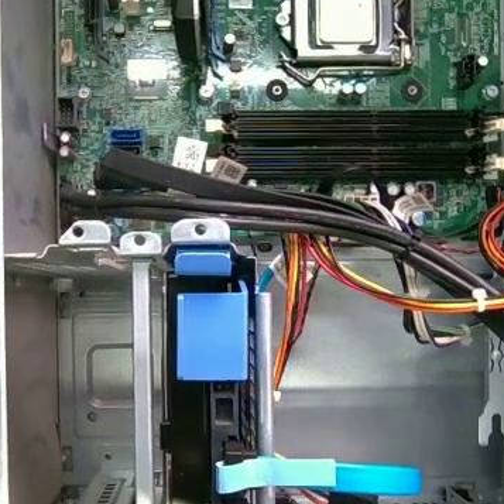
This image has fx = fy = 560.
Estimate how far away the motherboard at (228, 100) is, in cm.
30.8
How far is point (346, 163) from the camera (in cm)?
29.8
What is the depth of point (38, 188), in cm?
27.4
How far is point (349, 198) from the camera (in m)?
0.29
